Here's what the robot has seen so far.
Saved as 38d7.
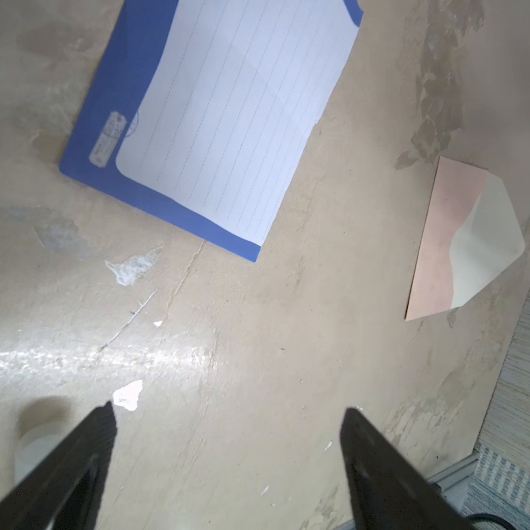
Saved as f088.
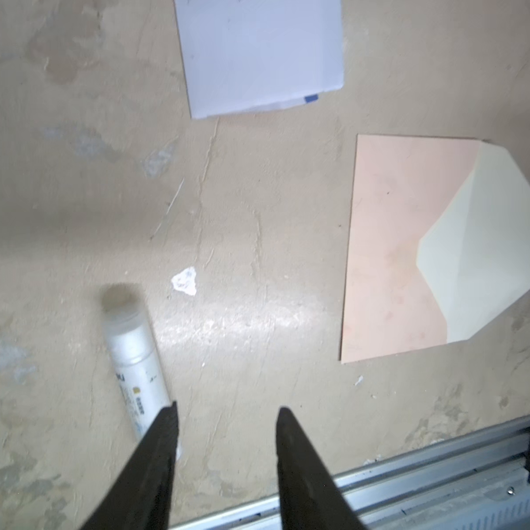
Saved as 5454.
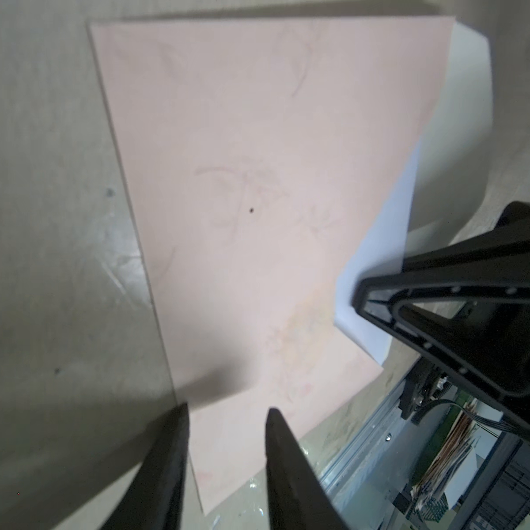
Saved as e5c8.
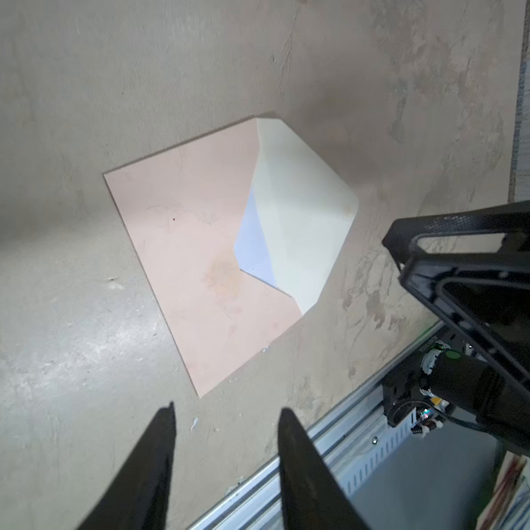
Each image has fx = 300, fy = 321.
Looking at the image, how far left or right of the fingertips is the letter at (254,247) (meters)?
0.025 m to the right
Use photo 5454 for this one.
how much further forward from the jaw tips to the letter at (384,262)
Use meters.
0.054 m
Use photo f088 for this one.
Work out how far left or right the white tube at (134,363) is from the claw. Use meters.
0.049 m to the left
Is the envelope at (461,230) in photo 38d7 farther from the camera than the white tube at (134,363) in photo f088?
yes
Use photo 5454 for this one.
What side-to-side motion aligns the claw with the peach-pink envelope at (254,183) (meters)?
0.008 m to the right
